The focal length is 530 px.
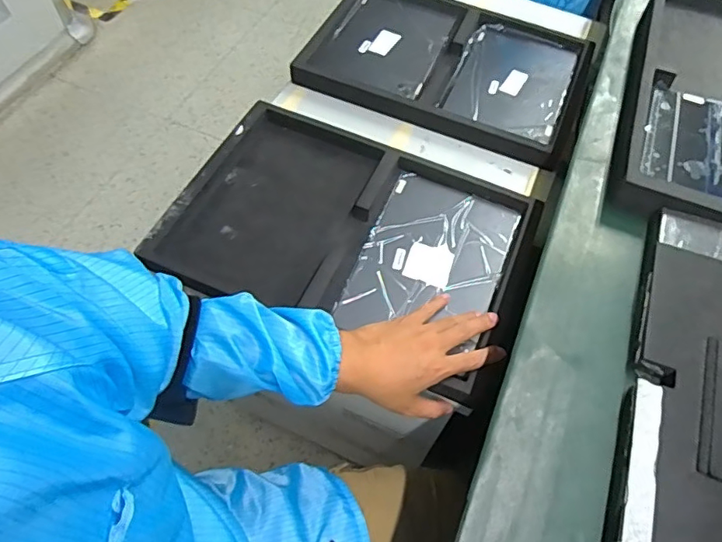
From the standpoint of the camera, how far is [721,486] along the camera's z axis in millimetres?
394

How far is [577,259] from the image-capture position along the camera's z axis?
544mm

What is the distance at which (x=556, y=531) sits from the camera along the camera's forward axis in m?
0.403

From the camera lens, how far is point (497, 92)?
814 mm

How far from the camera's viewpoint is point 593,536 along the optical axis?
401mm

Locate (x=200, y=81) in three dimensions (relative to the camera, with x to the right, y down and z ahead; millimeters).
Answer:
(-478, -565, 1597)

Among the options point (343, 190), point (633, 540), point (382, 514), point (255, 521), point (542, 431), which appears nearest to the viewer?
point (633, 540)

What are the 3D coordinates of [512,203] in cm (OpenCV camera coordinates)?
(20.3, -9.1, 70.1)

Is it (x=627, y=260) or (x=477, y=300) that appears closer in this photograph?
(x=627, y=260)

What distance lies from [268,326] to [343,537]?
24.7 centimetres

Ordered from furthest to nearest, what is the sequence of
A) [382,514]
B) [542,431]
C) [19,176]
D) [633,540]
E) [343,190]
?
1. [19,176]
2. [343,190]
3. [382,514]
4. [542,431]
5. [633,540]

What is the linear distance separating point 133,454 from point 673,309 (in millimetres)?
457

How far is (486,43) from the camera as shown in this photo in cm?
87.4

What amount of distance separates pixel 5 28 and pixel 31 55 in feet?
0.302

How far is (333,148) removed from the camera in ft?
2.447

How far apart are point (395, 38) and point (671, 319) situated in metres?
0.619

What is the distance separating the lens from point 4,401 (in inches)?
9.30

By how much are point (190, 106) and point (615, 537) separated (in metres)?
1.506

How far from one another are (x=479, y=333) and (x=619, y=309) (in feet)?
0.475

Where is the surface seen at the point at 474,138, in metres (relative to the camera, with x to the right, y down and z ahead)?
(0.167, -0.194, 0.771)

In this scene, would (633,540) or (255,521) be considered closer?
(633,540)

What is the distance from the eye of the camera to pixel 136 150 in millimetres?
1451

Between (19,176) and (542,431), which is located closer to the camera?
(542,431)
